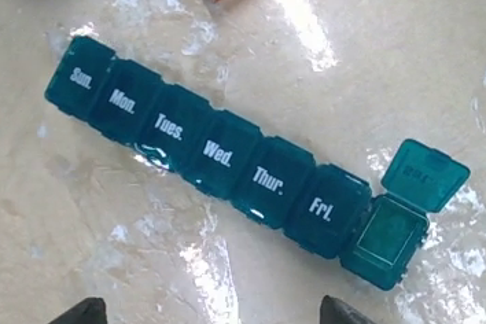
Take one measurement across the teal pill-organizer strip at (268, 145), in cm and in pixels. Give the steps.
Real span ≈ 20.0 cm
Edges: (70, 43), (427, 228)
Span in the image = √((427 - 70)² + (228 - 43)²) = 402 px
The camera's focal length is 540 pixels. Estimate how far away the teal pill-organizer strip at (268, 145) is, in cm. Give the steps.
Distance from the camera = focal length · real span / span in the image = 540 · 20.0 / 402 = 26.9 cm
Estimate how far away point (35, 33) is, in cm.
31.1
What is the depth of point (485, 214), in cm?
25.4
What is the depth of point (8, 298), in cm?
31.8
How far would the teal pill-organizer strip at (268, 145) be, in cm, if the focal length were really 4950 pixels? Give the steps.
Distance from the camera = focal length · real span / span in the image = 4950 · 20.0 / 402 = 246.3 cm
